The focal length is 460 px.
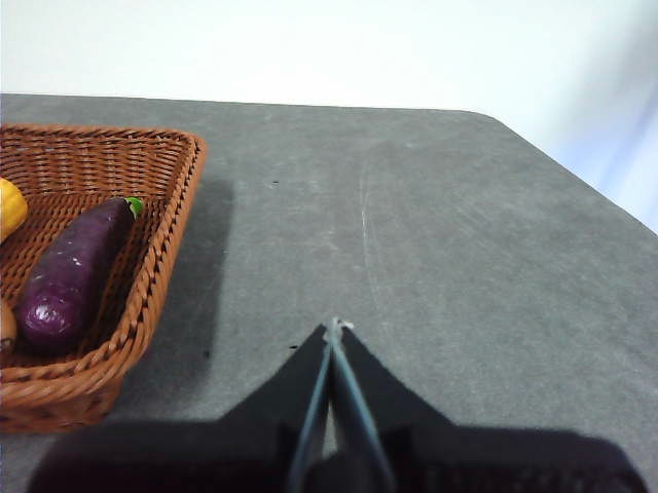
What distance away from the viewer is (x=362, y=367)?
3.93 inches

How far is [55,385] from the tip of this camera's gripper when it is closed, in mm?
125

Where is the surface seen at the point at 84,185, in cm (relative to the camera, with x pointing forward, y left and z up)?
(40.1, 21.7, 5.1)

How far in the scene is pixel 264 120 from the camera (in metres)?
0.654

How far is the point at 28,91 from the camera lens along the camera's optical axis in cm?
65.2

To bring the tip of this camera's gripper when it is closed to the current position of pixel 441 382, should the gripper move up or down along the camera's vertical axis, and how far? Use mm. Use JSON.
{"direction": "down", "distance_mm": 57}

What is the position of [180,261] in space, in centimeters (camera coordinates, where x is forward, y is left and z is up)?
(35.6, 12.0, -1.3)

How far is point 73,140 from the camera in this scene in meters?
0.387

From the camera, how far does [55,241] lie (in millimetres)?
276

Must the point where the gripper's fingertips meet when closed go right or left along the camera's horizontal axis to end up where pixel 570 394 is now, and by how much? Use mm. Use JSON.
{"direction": "right", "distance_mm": 141}

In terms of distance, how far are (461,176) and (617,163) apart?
0.472 metres

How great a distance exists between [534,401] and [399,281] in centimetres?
12.7

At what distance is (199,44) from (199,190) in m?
0.309

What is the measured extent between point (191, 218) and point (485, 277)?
0.257 metres

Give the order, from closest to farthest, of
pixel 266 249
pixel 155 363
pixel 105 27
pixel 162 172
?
1. pixel 155 363
2. pixel 266 249
3. pixel 162 172
4. pixel 105 27

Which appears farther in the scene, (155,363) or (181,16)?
(181,16)

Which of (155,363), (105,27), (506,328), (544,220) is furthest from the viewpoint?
(105,27)

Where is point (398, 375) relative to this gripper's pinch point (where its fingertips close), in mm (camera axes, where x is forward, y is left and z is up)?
(148, -37, -53)

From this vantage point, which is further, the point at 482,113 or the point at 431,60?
the point at 482,113

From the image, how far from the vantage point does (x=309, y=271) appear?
0.362 metres

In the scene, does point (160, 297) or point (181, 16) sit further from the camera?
point (181, 16)

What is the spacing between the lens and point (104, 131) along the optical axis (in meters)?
0.390

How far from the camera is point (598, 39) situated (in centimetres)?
72.3

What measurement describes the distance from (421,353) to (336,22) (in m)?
0.538

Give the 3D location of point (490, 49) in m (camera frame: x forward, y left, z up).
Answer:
(0.712, -0.235, 0.299)

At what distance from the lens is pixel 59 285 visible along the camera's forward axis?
0.801ft

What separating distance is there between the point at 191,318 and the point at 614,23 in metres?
0.769
